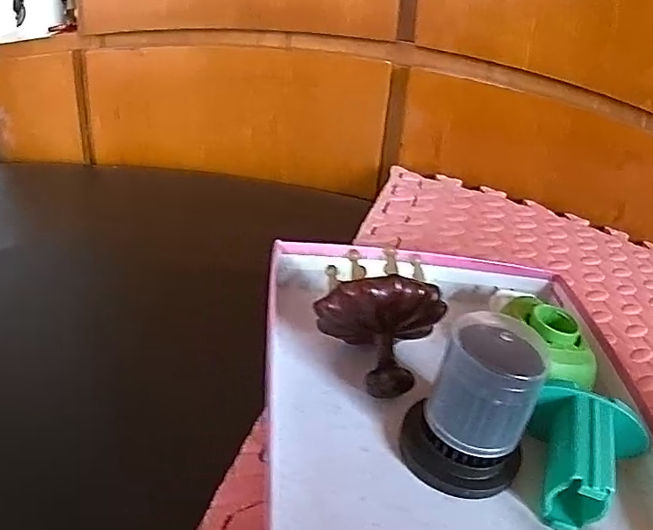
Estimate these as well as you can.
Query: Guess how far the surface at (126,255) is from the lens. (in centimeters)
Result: ~43 centimeters
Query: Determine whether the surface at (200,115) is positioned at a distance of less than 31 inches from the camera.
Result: yes
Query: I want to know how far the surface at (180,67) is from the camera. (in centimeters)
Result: ~58 centimeters
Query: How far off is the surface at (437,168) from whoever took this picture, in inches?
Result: ~22 inches
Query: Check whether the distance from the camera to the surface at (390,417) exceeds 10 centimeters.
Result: yes
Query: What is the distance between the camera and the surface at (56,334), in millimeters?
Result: ~327 millimeters
